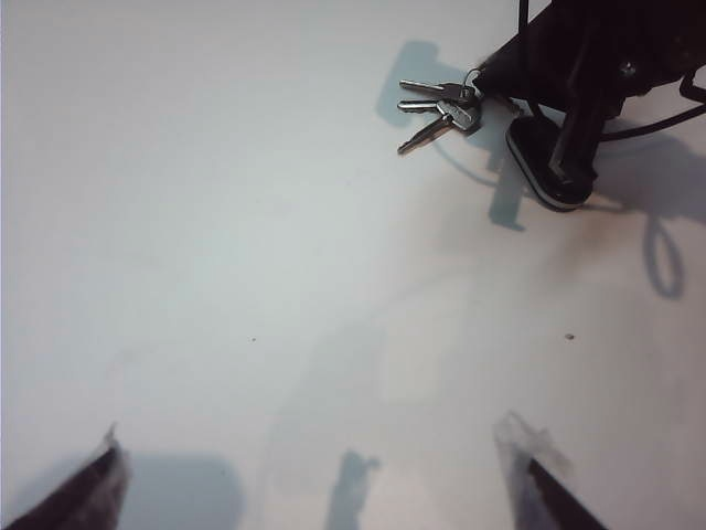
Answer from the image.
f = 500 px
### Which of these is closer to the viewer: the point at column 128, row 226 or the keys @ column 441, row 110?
The point at column 128, row 226

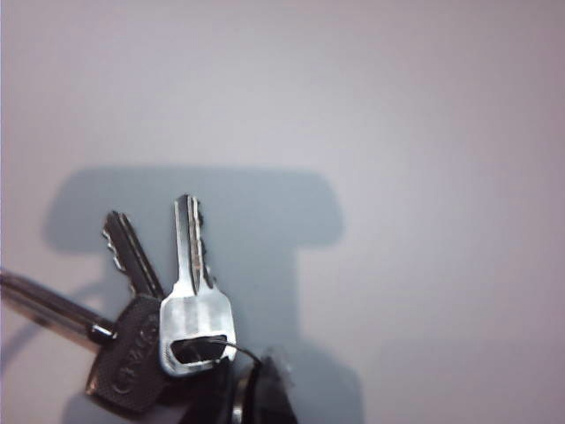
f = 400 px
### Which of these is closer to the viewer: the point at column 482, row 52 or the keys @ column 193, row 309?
The keys @ column 193, row 309

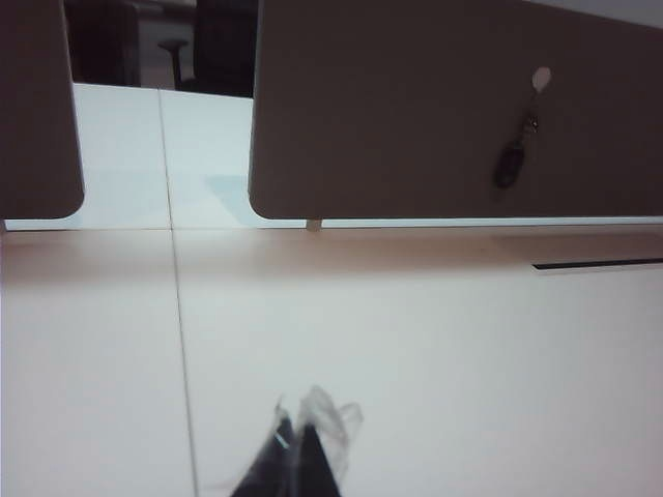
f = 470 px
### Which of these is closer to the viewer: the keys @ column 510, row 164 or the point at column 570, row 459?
The point at column 570, row 459

